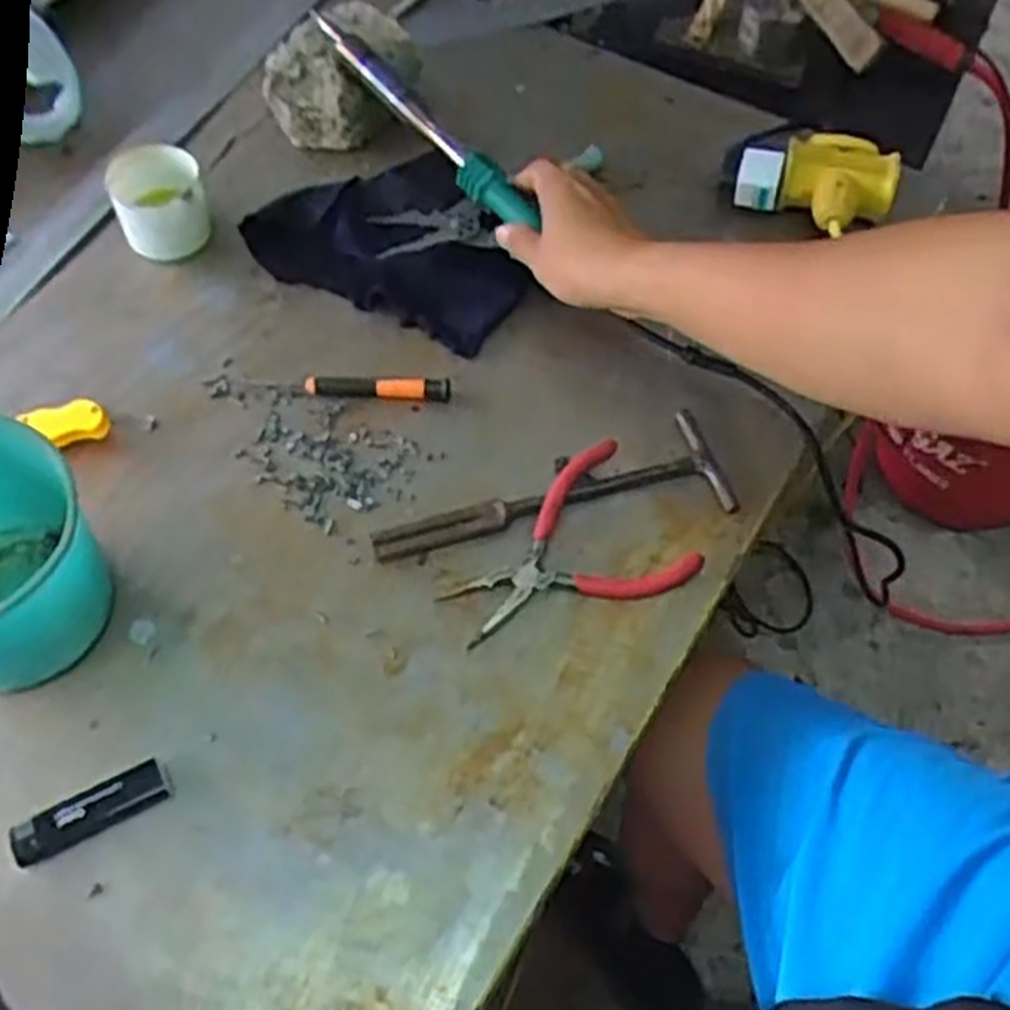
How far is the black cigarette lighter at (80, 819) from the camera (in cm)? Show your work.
Opposite edges: (11, 851), (166, 774)
Physical size parallel to the image plane ≈ 9.0 cm
Size in the image = sqrt((166 - 11)^2 + (851 - 774)^2) = 173 px
Focal length ≈ 1000 px
Depth = focal length * physical size / size in the image = 1000 * 9.0 / 173 = 52.0 cm
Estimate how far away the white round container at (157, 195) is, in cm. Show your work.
Opposite edges: (159, 143), (159, 263)
Physical size parallel to the image plane ≈ 8.7 cm
Size in the image = 263 - 143 = 120 px
Depth = focal length * physical size / size in the image = 1000 * 8.7 / 120 = 72.5 cm
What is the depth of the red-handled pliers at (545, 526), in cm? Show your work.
Opposite edges: (437, 598), (703, 556)
Physical size parallel to the image plane ≈ 16.0 cm
Size in the image = sqrt((703 - 437)^2 + (598 - 556)^2) = 269 px
Depth = focal length * physical size / size in the image = 1000 * 16.0 / 269 = 59.5 cm
